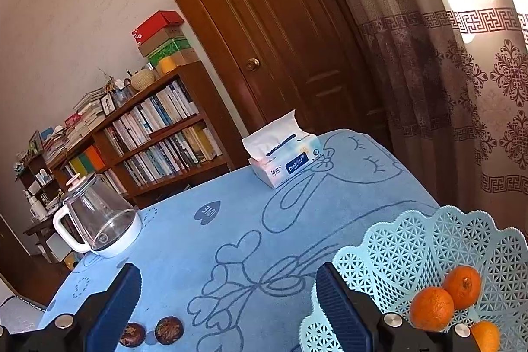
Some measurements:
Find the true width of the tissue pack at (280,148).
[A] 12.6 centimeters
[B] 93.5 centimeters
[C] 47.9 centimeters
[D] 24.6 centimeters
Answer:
[A]
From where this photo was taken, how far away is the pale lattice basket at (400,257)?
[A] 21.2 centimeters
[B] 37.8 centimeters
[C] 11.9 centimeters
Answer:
[A]
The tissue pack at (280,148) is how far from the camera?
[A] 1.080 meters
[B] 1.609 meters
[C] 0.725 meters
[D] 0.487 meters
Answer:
[D]
